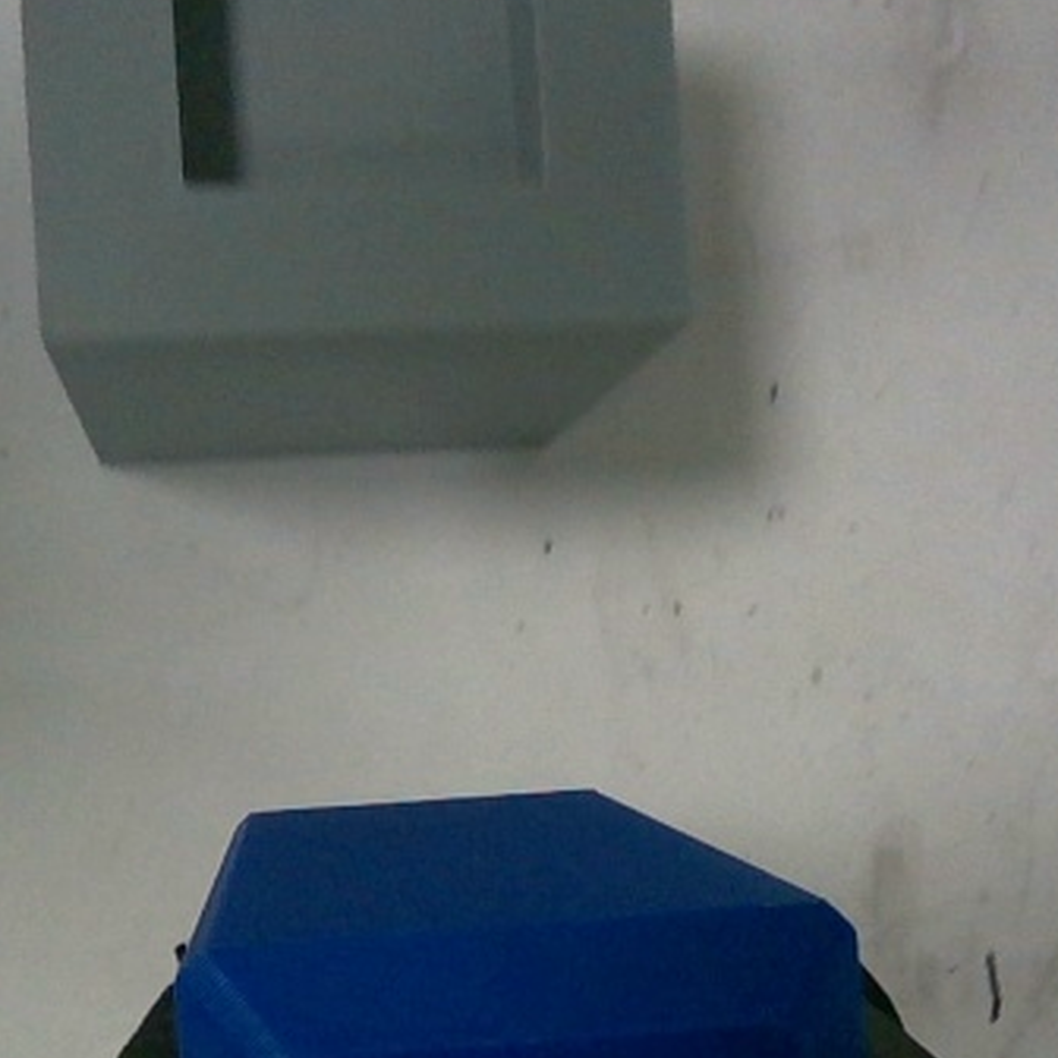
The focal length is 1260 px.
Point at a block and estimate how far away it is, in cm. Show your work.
Location: (360, 199)
Edge pixels: (35, 207), (680, 182)
Size in pixels = sqrt((680 - 35)^2 + (207 - 182)^2) = 645 px
Real size ≈ 8.8 cm
Distance from the camera = focal length * real size / size in pixels = 1260 * 8.8 / 645 = 17.2 cm
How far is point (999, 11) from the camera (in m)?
0.26
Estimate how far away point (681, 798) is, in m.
0.26
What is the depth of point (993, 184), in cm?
26.3
